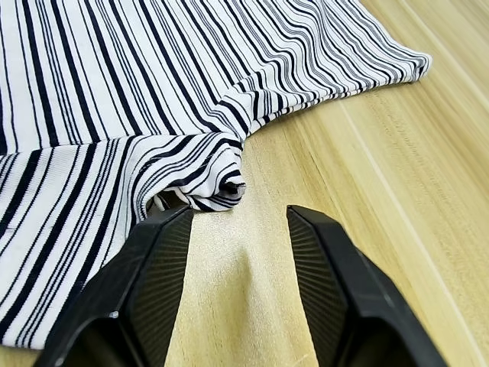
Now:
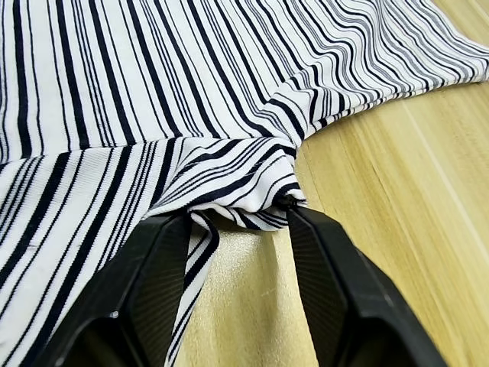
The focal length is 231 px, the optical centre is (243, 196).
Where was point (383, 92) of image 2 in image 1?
[319, 93]
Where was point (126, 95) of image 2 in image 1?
[91, 99]
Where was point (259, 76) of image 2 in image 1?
[212, 81]
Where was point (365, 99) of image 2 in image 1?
[302, 99]
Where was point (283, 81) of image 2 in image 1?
[232, 85]
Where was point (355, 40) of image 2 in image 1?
[296, 50]
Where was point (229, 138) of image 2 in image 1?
[184, 134]
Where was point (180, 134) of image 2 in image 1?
[140, 133]
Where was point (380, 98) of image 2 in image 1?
[316, 98]
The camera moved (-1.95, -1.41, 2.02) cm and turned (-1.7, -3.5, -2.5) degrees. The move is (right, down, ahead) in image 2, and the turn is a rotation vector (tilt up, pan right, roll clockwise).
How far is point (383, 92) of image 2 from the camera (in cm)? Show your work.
In image 1: (319, 93)
Lens distortion: small
Corrected for the turn = (319, 93) rotated by (1.7, 3.5, 2.5) degrees = (341, 86)
Disparity in x = 341 − 383 = -42 px
Pixels from centre = 341 − 243 = 98 px
Depth = (focal length × move right − pixels from centre × move ahead) ÷ disparity = (231 × (-1.95) − 98 × 2.02) ÷ (-42) = (-450.45 − 197.96) ÷ (-42) = -648.41 ÷ (-42) = 15.4 cm
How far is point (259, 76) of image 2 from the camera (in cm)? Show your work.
In image 1: (212, 81)
Lens distortion: small
Corrected for the turn = (212, 81) rotated by (1.7, 3.5, 2.5) degrees = (231, 72)
Disparity in x = 231 − 259 = -28 px
Pixels from centre = 231 − 243 = -12 px
Depth = (focal length × move right − pixels from centre × move ahead) ÷ disparity = (231 × (-1.95) − (-12) × 2.02) ÷ (-28) = (-450.45 − (-24.24)) ÷ (-28) = -426.21 ÷ (-28) = 15.2 cm
